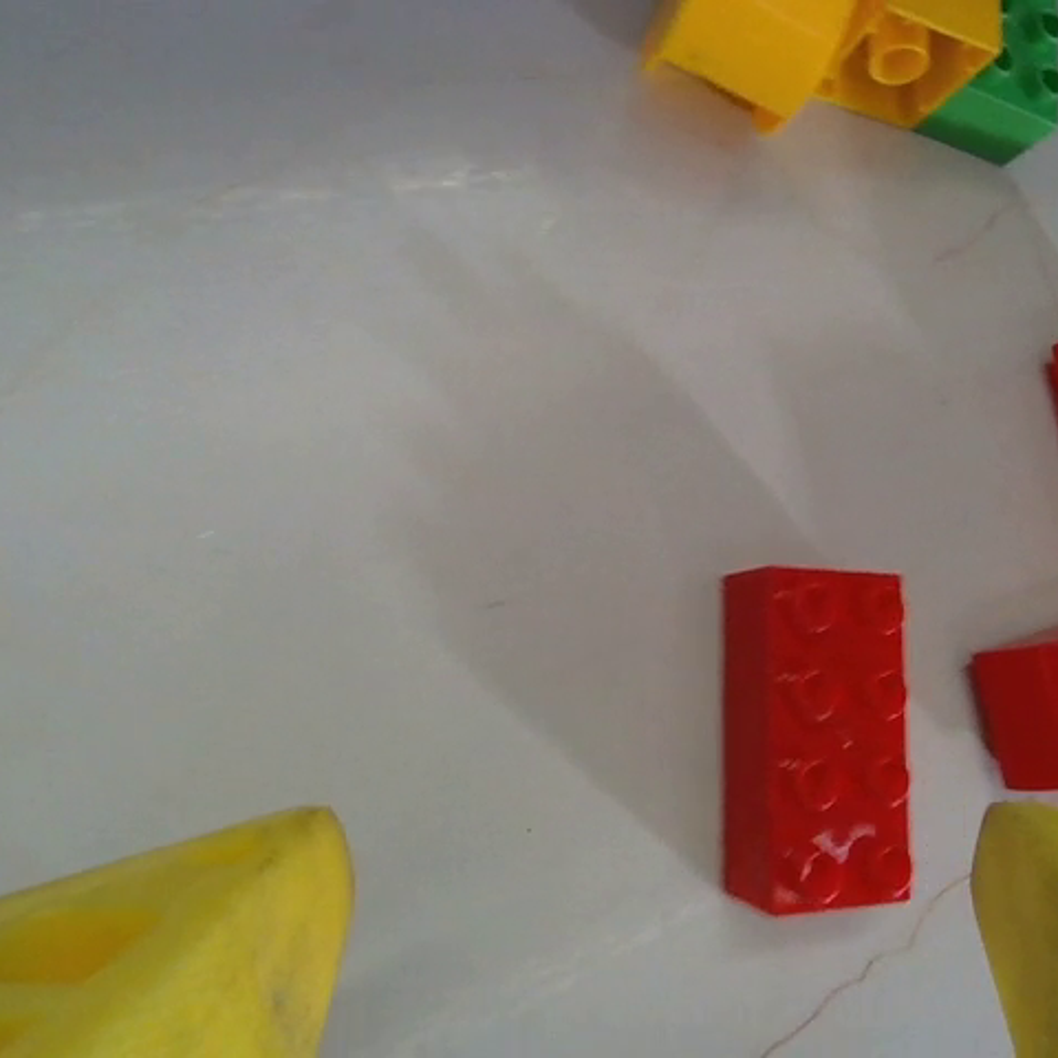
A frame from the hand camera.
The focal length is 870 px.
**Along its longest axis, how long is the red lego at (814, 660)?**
The estimated length of the red lego at (814, 660) is 61 mm.

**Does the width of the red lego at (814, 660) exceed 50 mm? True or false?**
false

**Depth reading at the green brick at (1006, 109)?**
From the look of it, the green brick at (1006, 109) is 210 mm from the camera.

